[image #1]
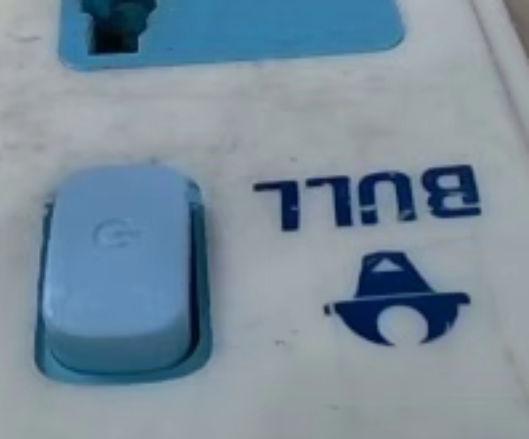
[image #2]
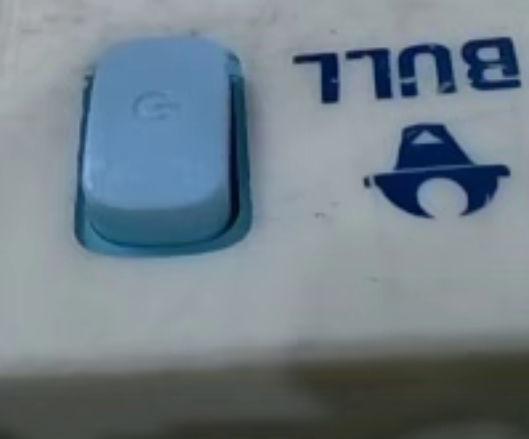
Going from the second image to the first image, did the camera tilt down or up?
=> up
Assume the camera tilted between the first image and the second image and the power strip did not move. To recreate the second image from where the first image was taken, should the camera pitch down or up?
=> down
